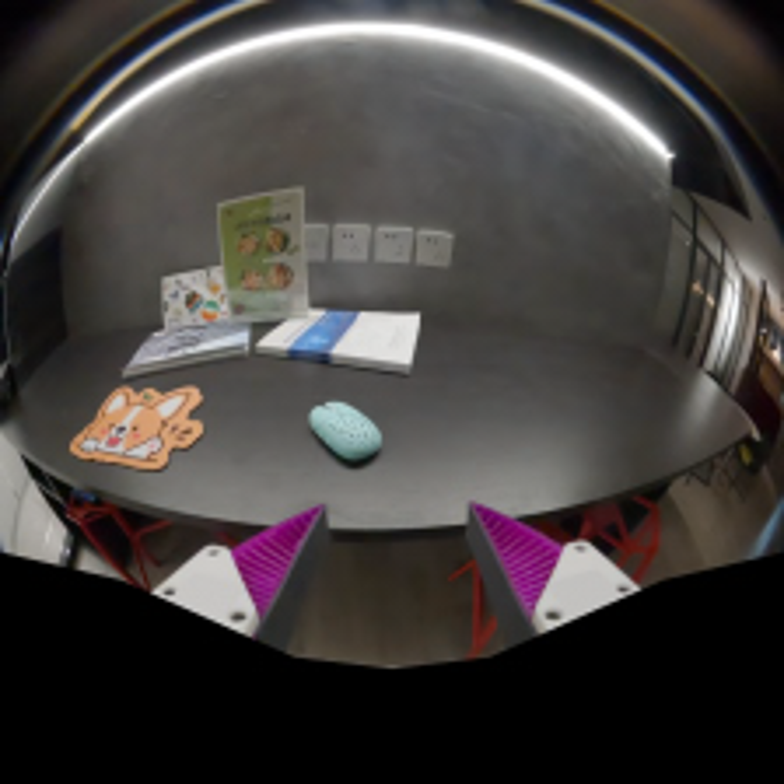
Prompt: Width across the pale teal mouse, please. Tell me briefly.
Response: Just about 5.7 centimeters.

Prompt: Need depth of the dark round table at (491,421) from the camera. Tell me briefly.
Response: It's roughly 42.4 centimeters from the lens.

Prompt: Out of the upright picture card and the orange fox-shaped mouse mat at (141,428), which one is the farther away? Tell me briefly.
Response: The upright picture card sits farther back.

Prompt: If I'm looking through this camera, how far away is the pale teal mouse? Tell me briefly.
Response: Estimated at 34.0 centimeters.

